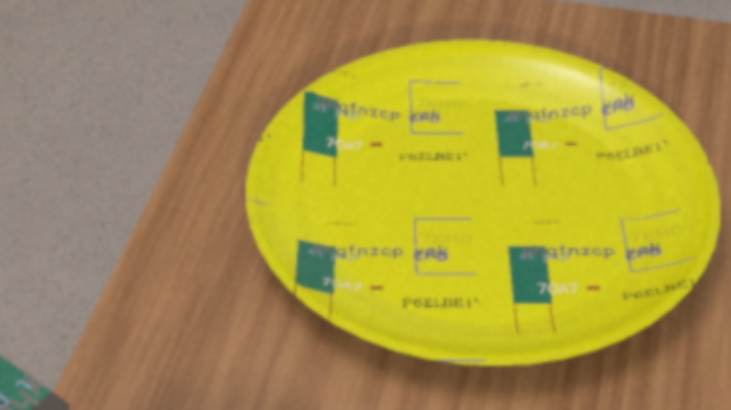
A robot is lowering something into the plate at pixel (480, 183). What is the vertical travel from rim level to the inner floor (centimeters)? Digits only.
1.2
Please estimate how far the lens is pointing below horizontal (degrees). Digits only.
44
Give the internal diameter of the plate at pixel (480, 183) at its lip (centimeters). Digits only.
20.6
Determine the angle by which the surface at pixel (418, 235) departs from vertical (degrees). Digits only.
90
